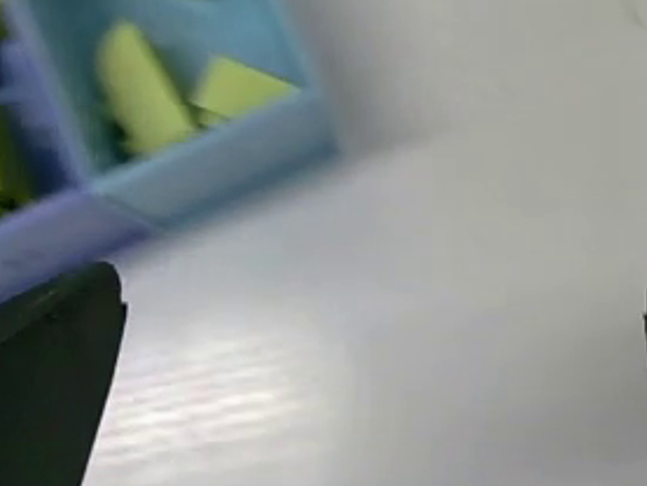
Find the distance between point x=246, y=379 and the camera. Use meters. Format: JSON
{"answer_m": 0.332}
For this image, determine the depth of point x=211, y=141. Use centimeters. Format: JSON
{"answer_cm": 26.9}
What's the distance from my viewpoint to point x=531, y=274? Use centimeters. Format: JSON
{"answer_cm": 32.6}
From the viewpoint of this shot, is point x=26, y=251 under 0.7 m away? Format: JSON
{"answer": true}
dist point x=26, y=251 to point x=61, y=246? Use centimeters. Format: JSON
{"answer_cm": 1.4}
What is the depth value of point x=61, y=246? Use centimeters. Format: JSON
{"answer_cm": 31.1}
